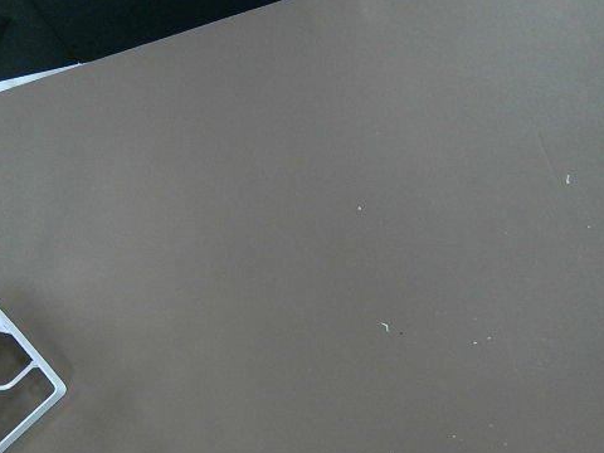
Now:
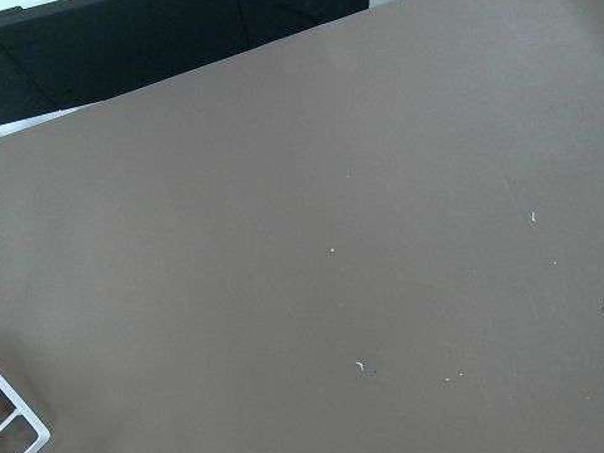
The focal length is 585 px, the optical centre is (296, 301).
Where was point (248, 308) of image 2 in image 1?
[271, 266]
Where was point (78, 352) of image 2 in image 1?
[96, 306]
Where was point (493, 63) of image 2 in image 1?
[531, 20]
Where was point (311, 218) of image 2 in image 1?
[338, 175]
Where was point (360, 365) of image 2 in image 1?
[386, 326]
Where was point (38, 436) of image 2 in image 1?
[54, 388]
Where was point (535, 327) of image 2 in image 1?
[567, 292]
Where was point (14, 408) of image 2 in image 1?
[30, 360]
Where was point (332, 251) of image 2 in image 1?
[359, 209]
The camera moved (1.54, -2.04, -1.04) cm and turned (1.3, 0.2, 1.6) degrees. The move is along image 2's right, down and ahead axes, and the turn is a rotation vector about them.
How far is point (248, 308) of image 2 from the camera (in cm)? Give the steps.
Match in image 1: (271, 266)
Lens distortion: small
With the camera's turn undone = (271, 266) rotated by (-1.3, -0.2, -1.6) degrees = (268, 280)
Shift in y = 280 - 308 = -28 px
Pixels from centre = 280 - 301 = -21 px
Depth = (focal length * move down - pixels from centre * move ahead) / shift = (585 * (-2.04) - (-21) * (-1.04)) / (-28) = (-1193.4 - 21.84) / (-28) = -1215.24 / (-28) = 43.4 cm
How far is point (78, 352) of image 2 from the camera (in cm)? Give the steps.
Match in image 1: (96, 306)
Lens distortion: small
With the camera's turn undone = (96, 306) rotated by (-1.3, -0.2, -1.6) degrees = (94, 325)
Shift in y = 325 - 352 = -27 px
Pixels from centre = 325 - 301 = 24 px
Depth = (focal length * move down - pixels from centre * move ahead) / shift = (585 * (-2.04) - 24 * (-1.04)) / (-27) = (-1193.4 - (-24.96)) / (-27) = -1168.44 / (-27) = 43.3 cm
